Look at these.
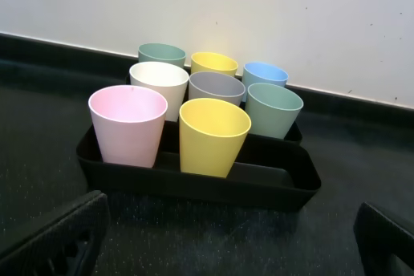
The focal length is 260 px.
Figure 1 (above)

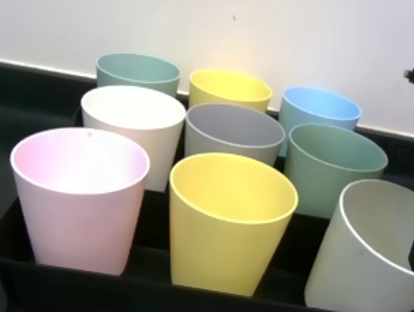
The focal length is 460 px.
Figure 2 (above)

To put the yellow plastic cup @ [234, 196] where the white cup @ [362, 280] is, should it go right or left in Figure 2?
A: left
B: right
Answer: B
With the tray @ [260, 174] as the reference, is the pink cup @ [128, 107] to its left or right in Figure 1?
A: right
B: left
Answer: B
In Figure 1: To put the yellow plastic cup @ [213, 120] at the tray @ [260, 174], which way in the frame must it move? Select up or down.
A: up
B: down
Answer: B
